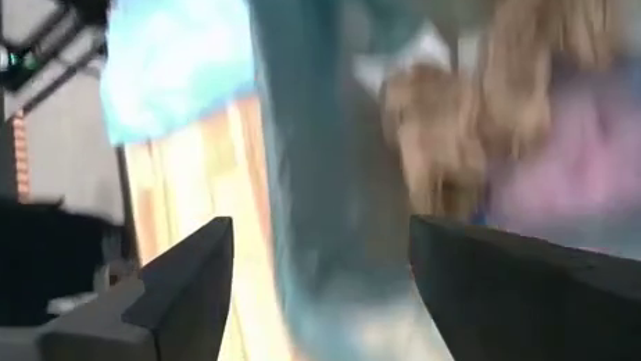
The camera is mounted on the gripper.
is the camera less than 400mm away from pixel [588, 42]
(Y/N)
Y

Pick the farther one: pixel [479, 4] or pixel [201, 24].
pixel [201, 24]

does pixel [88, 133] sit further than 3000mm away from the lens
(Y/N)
N

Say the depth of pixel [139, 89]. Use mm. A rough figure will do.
550

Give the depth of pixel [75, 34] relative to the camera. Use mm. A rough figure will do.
693

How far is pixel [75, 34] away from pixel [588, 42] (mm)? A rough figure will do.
713

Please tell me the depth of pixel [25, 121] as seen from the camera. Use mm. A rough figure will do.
2292

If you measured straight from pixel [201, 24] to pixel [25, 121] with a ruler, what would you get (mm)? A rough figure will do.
2310

